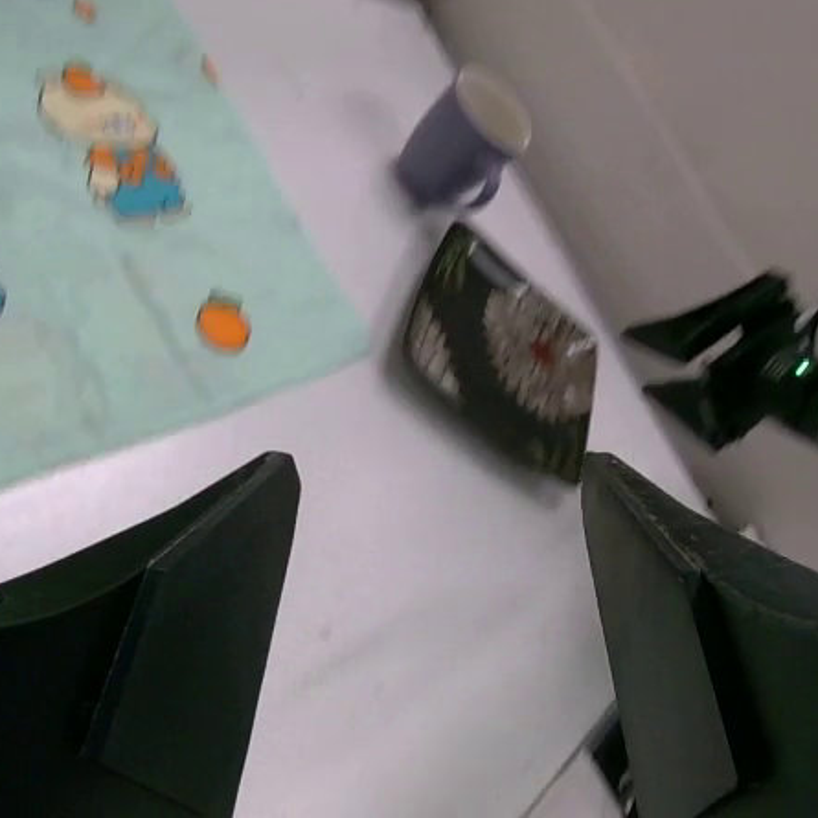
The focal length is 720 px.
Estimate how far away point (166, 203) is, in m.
0.463
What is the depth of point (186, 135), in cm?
50.3
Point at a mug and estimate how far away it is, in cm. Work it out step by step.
Location: (477, 127)
Opposite edges: (424, 206), (506, 84)
Size in pixels = sqrt((506 - 424)^2 + (206 - 84)^2) = 147 px
Real size: about 12.8 cm
Depth = focal length * real size / size in pixels = 720 * 12.8 / 147 = 62.7 cm
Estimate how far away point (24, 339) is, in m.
0.365
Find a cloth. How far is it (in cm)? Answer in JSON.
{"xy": [96, 274], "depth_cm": 40.7}
